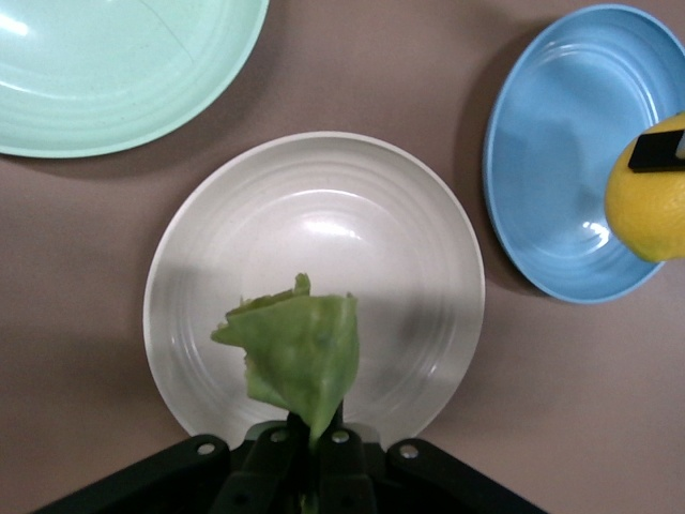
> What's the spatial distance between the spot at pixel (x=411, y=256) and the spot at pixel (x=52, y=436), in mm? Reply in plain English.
Roughly 221 mm.
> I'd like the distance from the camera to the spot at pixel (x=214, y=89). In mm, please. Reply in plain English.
About 191 mm.
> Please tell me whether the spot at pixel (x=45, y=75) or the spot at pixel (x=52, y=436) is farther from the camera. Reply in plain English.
The spot at pixel (x=52, y=436) sits farther back.
